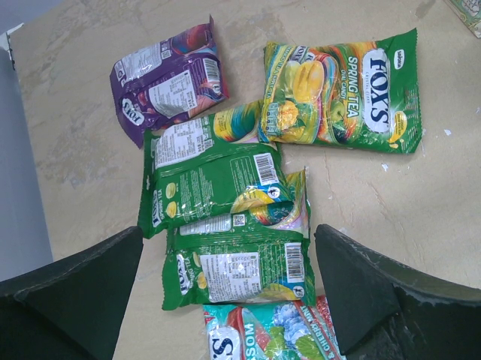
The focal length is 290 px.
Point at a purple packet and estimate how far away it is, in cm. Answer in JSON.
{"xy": [167, 82], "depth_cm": 35.7}
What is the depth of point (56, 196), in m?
0.393
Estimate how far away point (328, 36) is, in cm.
35.1
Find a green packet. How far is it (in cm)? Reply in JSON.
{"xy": [248, 255], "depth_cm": 28.0}
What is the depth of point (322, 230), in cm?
13.7
